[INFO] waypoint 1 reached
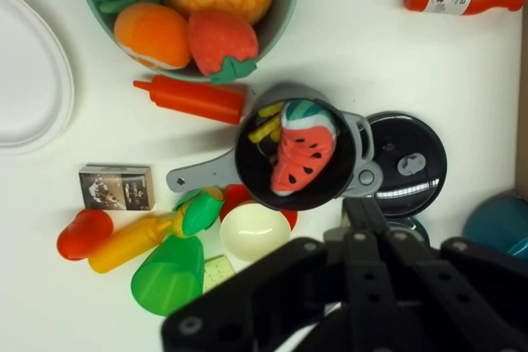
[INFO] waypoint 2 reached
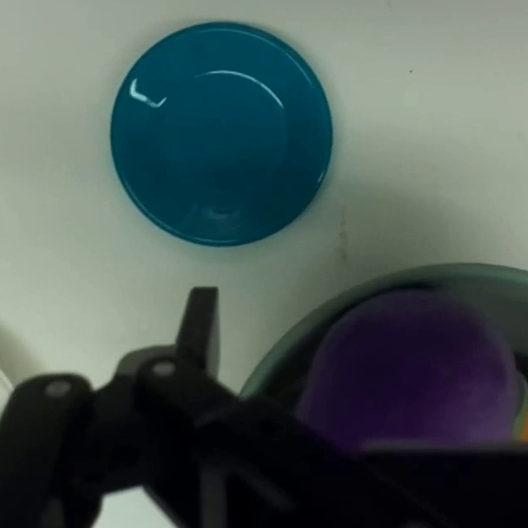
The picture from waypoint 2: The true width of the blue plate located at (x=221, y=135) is 10.1 cm.
